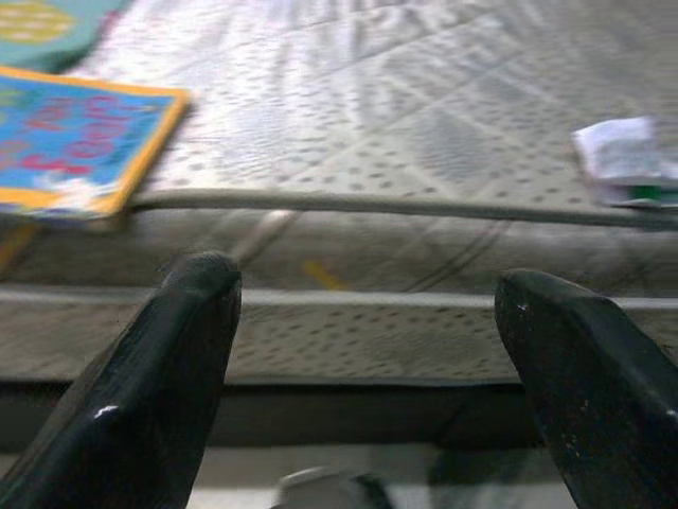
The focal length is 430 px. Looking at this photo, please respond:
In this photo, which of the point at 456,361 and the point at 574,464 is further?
the point at 456,361

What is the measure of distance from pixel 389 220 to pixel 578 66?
0.35 meters

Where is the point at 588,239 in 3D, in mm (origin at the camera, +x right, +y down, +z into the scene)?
(174, -13, 302)

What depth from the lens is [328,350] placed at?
362mm

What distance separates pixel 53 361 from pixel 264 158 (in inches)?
9.75

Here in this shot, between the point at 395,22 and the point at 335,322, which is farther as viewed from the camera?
the point at 395,22

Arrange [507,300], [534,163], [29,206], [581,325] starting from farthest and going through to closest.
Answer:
[534,163]
[29,206]
[507,300]
[581,325]

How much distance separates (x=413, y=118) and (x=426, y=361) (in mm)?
214

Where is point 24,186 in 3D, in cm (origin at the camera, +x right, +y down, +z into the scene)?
(-19.3, -4.3, 25.8)

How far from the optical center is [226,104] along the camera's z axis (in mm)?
364

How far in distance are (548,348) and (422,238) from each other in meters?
0.22

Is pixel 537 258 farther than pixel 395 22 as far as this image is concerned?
No

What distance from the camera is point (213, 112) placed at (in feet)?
1.16

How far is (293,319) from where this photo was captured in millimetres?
326

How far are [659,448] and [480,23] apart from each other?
591 millimetres

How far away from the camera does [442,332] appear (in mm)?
346

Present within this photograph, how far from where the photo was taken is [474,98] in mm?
402

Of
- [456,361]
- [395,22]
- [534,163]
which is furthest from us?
[395,22]

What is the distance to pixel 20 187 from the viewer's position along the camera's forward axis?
0.846 ft

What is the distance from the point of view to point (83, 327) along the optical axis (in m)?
0.32

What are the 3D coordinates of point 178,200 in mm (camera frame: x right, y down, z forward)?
(-108, -37, 280)

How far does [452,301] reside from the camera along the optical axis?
0.31 m

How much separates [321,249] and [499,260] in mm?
125
